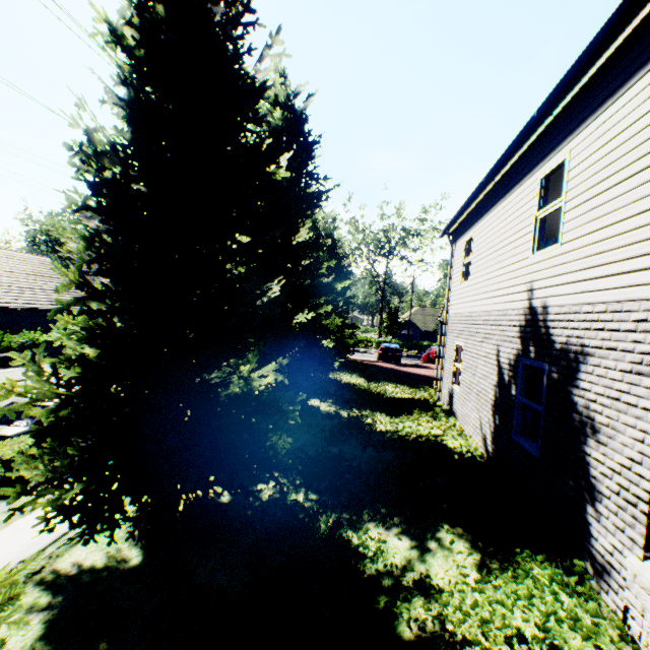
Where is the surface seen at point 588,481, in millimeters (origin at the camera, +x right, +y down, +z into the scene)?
(3399, 2024, 4191)

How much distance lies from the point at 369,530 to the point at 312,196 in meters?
9.62

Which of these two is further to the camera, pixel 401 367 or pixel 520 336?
pixel 401 367

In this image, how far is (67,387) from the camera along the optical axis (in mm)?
5492

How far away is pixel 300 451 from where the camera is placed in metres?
9.18

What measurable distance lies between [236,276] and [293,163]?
7831 millimetres

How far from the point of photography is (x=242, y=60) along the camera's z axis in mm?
5496

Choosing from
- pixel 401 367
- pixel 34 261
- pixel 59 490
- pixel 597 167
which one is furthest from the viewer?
pixel 34 261

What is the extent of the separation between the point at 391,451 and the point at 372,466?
0.87 metres

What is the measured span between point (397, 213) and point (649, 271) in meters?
44.3

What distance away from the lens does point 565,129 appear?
5445 mm

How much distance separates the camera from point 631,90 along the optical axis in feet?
13.2

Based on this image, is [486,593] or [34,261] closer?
[486,593]

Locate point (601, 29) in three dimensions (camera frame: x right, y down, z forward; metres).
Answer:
(3.40, -3.62, 3.99)

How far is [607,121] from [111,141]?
6.94m

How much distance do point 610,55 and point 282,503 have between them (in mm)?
8948

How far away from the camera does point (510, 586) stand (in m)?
3.78

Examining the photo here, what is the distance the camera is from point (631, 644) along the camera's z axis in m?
3.24

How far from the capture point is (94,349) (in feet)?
17.7

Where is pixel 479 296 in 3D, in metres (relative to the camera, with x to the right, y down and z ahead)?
(4.33, -0.81, 9.09)

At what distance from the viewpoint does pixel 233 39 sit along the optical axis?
18.6 feet

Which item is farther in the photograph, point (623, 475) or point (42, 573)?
point (42, 573)

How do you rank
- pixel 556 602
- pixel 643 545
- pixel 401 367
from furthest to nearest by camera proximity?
pixel 401 367 > pixel 556 602 > pixel 643 545
